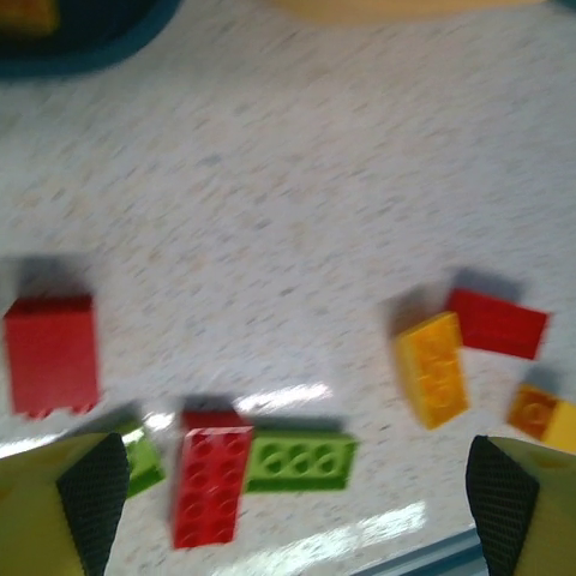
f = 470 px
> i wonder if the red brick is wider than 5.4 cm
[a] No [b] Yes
[a]
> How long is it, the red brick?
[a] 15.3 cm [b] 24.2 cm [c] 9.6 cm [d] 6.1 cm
[d]
